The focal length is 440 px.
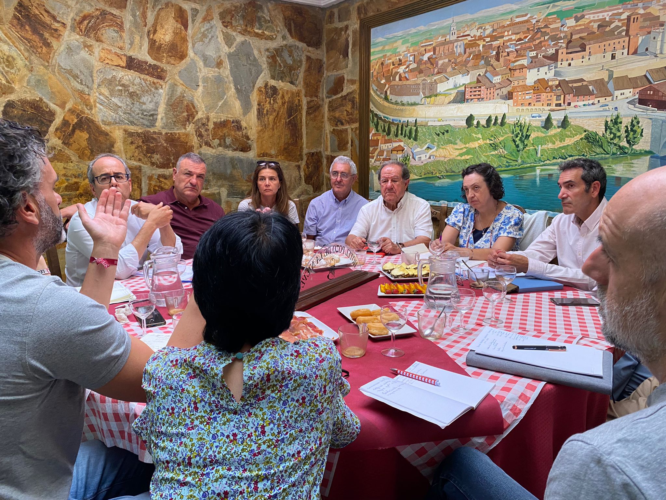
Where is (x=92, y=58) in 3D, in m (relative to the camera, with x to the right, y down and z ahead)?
(-2.06, -1.64, 3.74)

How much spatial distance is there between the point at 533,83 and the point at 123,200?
310cm

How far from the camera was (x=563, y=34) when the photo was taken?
3240mm

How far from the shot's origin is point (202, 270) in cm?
88

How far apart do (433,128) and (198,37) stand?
2446 millimetres

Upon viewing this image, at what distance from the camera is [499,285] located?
1748 mm

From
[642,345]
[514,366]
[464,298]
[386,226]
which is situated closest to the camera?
[642,345]

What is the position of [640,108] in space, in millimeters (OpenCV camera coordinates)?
(2050, -945, 2924)

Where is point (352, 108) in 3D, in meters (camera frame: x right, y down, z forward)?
(0.22, -1.59, 4.92)

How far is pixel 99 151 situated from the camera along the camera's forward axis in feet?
12.7

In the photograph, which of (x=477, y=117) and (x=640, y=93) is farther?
(x=477, y=117)

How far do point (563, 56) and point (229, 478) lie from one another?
11.9 ft

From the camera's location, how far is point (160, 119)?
4168 mm

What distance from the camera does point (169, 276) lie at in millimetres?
1774

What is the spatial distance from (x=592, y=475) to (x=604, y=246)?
0.43 metres

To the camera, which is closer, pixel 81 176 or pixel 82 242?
pixel 82 242

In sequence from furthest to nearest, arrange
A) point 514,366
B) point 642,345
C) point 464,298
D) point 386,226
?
point 386,226
point 464,298
point 514,366
point 642,345

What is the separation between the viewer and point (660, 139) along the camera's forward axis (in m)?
2.85

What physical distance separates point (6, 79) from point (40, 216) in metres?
3.17

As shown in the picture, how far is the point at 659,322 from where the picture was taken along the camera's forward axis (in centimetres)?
71

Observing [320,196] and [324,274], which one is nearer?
[324,274]

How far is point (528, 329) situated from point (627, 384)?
1.97 ft

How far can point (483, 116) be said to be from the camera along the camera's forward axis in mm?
3809
